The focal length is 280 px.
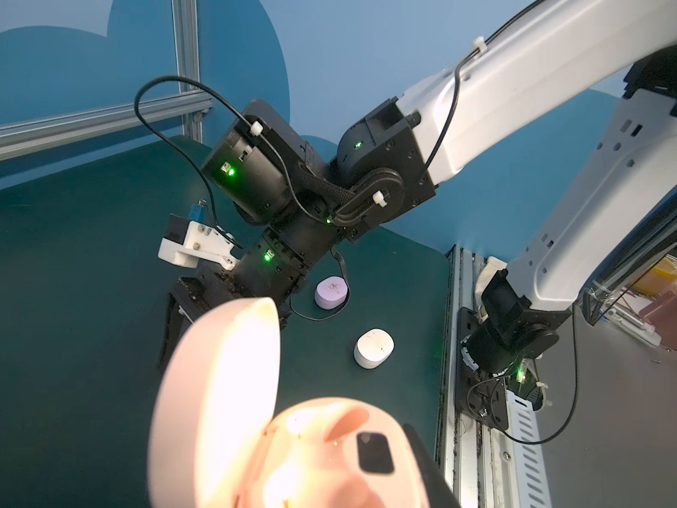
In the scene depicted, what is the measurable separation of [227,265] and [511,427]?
41.6cm

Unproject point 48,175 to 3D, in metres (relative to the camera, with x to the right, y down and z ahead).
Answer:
(-0.496, -0.124, 0.478)

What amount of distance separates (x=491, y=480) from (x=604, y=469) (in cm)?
19.1

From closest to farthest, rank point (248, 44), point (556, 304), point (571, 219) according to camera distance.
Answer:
1. point (571, 219)
2. point (556, 304)
3. point (248, 44)

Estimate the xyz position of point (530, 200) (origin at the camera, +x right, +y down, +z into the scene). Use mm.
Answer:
(390, -97, 612)

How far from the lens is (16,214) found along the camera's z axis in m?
0.400

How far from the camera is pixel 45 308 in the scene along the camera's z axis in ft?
1.028

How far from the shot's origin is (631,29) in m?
0.191

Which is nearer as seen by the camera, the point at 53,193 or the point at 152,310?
the point at 152,310

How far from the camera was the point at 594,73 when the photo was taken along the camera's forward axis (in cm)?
20.1

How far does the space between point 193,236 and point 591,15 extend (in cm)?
30.7

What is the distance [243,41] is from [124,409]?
2.163ft

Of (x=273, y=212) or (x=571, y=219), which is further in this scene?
(x=571, y=219)

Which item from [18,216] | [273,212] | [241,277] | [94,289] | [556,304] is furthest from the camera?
[18,216]

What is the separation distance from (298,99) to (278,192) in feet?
1.675

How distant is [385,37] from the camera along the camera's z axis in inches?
21.76

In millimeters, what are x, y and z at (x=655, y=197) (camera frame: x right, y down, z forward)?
(263, -43, 256)

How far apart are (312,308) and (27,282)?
0.357m

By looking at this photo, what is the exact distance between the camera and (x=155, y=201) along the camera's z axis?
0.507 meters

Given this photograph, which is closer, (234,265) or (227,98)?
(234,265)

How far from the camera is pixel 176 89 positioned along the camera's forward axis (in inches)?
26.41

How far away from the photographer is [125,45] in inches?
21.40

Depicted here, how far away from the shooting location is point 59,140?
44.0cm
